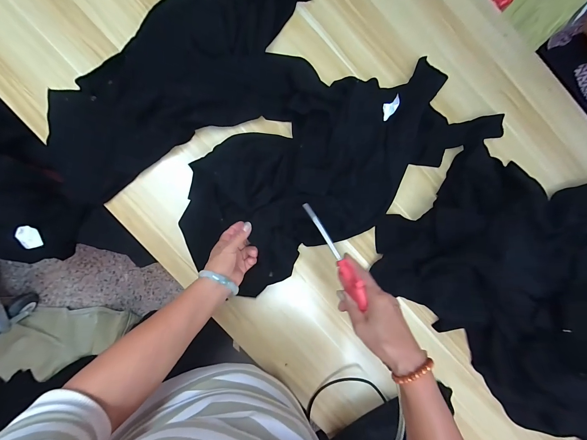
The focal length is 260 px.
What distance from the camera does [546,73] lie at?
0.672 metres

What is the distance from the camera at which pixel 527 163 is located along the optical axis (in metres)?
0.634

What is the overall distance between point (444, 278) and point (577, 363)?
252 millimetres

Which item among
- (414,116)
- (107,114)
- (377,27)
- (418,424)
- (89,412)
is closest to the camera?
(89,412)

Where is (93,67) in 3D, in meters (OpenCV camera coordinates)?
(-0.391, -0.298, 0.504)

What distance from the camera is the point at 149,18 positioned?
511 millimetres

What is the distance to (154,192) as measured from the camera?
1.701ft

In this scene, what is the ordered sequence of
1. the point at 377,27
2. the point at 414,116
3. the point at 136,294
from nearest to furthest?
the point at 414,116 → the point at 377,27 → the point at 136,294

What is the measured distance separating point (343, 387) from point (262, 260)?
0.330 meters

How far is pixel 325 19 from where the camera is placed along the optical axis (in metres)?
0.599

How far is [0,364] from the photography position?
1113 mm

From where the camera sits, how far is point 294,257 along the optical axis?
1.773ft

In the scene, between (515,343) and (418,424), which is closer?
(418,424)

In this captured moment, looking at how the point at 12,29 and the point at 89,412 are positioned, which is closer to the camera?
the point at 89,412

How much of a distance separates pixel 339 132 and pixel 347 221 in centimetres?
18.7

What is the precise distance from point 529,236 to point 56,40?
3.419 feet

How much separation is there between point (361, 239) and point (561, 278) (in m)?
0.451

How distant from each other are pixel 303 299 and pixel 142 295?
988mm

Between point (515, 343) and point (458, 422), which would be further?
point (458, 422)

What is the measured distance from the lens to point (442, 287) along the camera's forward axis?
54.8 cm

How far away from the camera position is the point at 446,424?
0.986 ft

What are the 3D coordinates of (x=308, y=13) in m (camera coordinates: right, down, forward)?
(0.034, -0.471, 0.590)

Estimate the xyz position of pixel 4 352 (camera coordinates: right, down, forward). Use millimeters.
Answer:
(-1240, 570, 1111)
